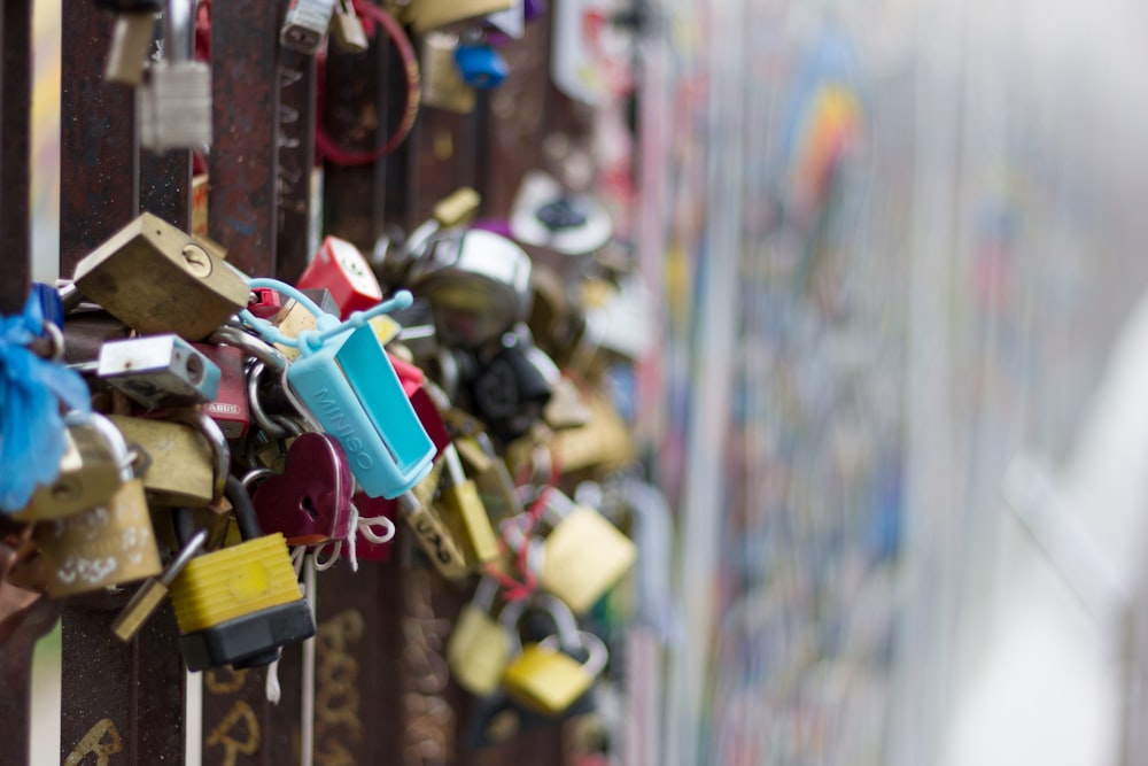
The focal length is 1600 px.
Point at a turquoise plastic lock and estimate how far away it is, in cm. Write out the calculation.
Position in the image: (355, 393)
Endpoints: (277, 280), (412, 487)
Apparent span = sqrt((412 - 277)**2 + (487 - 280)**2) = 247 px
Physical span ~ 7.2 cm
Distance from the camera = focal length * physical span / apparent span = 1600 * 7.2 / 247 = 46.6 cm
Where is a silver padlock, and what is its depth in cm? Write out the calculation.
Position in the image: (473, 285)
Endpoints: (434, 236), (507, 329)
Apparent span = sqrt((507 - 434)**2 + (329 - 236)**2) = 118 px
Physical span ~ 4.5 cm
Distance from the camera = focal length * physical span / apparent span = 1600 * 4.5 / 118 = 61.0 cm
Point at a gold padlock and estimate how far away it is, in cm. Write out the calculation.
Position in the image: (162, 281)
Endpoints: (82, 261), (245, 302)
Apparent span = sqrt((245 - 82)**2 + (302 - 261)**2) = 168 px
Physical span ~ 4.8 cm
Distance from the camera = focal length * physical span / apparent span = 1600 * 4.8 / 168 = 45.7 cm
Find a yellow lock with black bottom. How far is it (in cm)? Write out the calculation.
Position in the image: (240, 598)
Endpoints: (231, 665), (242, 486)
Apparent span = sqrt((242 - 231)**2 + (665 - 486)**2) = 179 px
Physical span ~ 5.0 cm
Distance from the camera = focal length * physical span / apparent span = 1600 * 5.0 / 179 = 44.7 cm
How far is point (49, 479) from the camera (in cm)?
40.2
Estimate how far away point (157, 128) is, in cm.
41.1
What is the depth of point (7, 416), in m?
0.405
